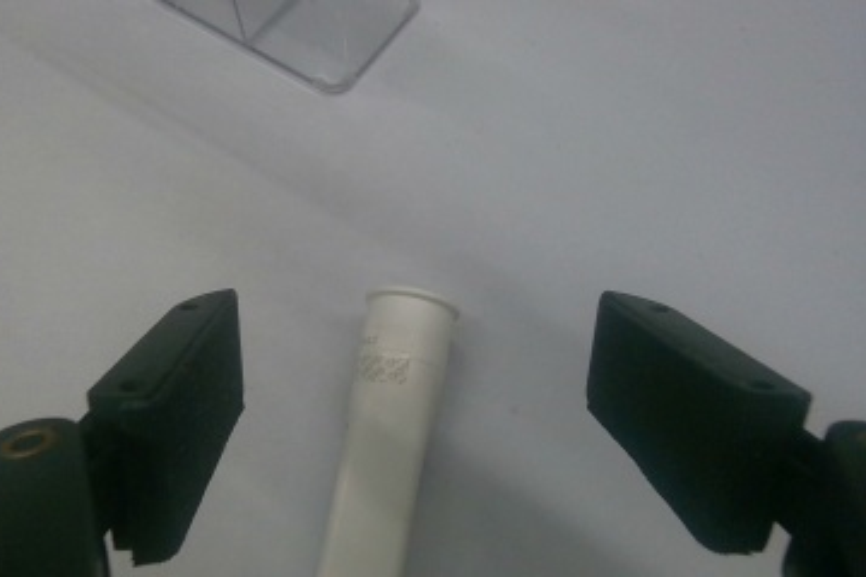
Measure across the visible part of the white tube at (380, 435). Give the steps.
Actual span: about 2.0 cm
Endpoints: (347, 429), (427, 445)
Span in pixels = sqrt((427 - 347)^2 + (445 - 429)^2) = 82 px
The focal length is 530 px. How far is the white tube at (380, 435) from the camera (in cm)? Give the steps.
Depth = focal length * actual span / span in pixels = 530 * 2.0 / 82 = 12.9 cm
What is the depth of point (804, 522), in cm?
6.1
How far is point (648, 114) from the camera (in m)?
0.188
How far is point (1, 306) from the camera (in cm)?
16.3
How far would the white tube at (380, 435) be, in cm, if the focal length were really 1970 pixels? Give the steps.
Depth = focal length * actual span / span in pixels = 1970 * 2.0 / 82 = 48.0 cm
